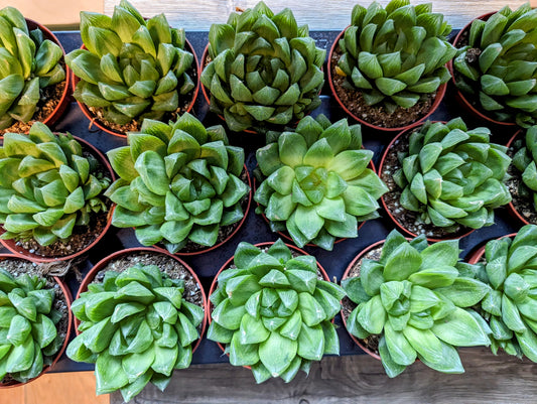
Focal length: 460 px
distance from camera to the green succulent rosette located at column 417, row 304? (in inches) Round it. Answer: 10
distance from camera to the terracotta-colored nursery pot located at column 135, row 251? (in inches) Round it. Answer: 12
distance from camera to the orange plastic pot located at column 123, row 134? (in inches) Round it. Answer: 12
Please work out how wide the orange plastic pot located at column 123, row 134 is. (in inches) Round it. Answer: 3
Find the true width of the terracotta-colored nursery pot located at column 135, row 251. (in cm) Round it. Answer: 8
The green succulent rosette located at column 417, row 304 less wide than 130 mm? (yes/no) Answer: yes
